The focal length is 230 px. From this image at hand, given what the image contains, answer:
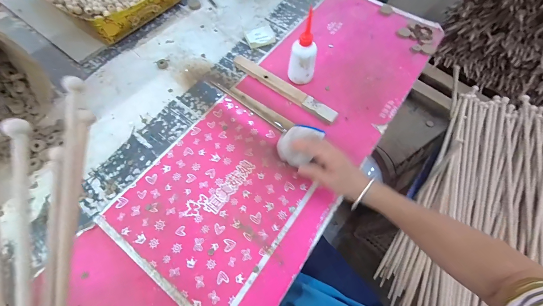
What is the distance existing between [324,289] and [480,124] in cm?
71.6

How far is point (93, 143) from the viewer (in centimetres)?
49.3

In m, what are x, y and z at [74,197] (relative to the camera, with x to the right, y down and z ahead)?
(-0.220, 0.049, 0.259)

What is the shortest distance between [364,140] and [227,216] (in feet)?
1.12

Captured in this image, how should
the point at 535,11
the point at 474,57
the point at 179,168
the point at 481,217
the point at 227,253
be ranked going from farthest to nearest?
the point at 474,57 > the point at 535,11 > the point at 481,217 > the point at 179,168 > the point at 227,253

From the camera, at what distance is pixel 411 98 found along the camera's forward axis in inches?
54.38

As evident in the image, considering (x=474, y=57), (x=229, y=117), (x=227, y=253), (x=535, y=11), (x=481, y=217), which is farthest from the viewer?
(x=474, y=57)

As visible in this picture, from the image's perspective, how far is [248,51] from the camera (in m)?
0.62

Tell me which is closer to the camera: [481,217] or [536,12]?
[481,217]

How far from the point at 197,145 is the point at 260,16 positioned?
44.0 cm

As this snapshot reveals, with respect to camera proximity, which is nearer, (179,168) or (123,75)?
(179,168)

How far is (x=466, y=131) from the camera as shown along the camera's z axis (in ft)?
2.37

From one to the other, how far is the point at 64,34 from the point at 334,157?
776mm

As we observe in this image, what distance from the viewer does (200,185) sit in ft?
1.52

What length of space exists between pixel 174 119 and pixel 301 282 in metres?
0.43

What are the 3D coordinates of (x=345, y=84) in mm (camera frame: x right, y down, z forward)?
(185, -171, 579)

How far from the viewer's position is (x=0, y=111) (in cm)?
48.9

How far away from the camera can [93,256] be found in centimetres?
40.1

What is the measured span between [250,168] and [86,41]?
574 millimetres

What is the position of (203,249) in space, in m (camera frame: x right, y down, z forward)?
(-0.122, 0.171, 0.414)

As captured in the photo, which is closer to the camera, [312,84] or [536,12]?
[312,84]

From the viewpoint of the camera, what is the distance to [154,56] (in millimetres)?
605

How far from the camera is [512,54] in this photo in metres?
1.13
